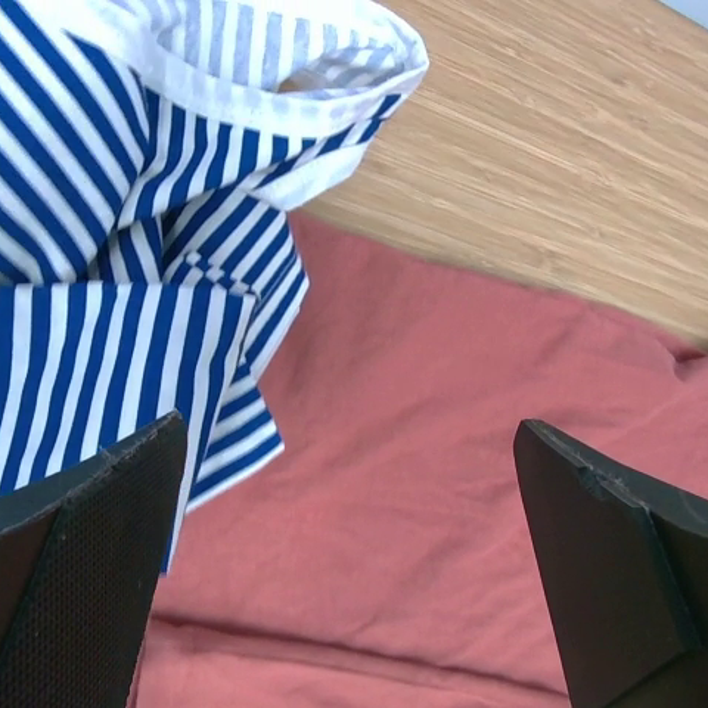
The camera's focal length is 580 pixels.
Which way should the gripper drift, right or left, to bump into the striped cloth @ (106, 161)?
left
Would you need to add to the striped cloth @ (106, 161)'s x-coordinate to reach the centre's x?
yes
